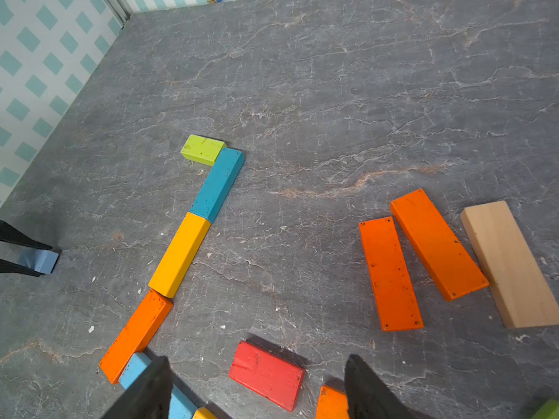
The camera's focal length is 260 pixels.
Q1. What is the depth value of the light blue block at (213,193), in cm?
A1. Roughly 31.9 cm.

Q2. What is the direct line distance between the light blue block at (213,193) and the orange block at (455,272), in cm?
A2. Somewhere around 24.7 cm.

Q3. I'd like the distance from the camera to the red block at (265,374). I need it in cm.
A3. 22.5 cm from the camera.

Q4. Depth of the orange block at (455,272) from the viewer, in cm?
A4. It's about 21.0 cm away.

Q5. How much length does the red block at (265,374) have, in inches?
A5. Around 2.4 in, longest side.

